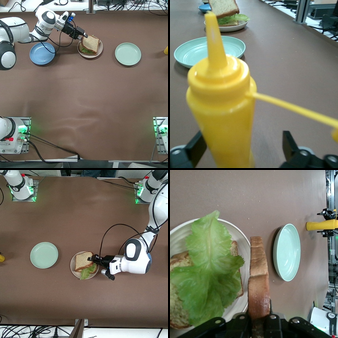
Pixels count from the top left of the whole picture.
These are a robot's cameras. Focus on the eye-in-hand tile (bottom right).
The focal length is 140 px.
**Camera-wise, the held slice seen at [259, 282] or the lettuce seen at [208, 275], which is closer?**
held slice

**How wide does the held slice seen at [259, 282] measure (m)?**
0.020

